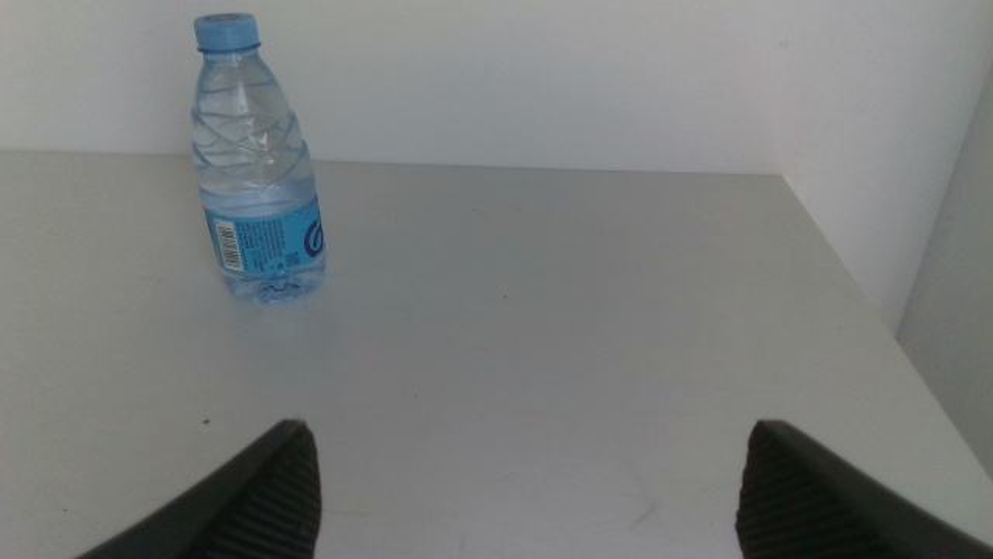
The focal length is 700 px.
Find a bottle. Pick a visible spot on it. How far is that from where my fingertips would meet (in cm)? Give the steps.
Where the fingertips would meet: at (530, 472), depth ≈ 11.9 cm
Bottle: at (250, 146), depth ≈ 38.9 cm
Forward = object depth - fingertip depth = 38.9 - 11.9 = 27.0 cm
Right of the fingertips ≈ -13.8 cm
Down from the fingertips ≈ -10.7 cm
Total distance = √(forward² + right² + down²) = √(27.0² + (-13.8)² + (-10.7)²) = 32.2 cm
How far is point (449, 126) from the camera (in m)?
0.619
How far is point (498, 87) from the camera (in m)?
0.598
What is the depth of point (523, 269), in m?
0.475
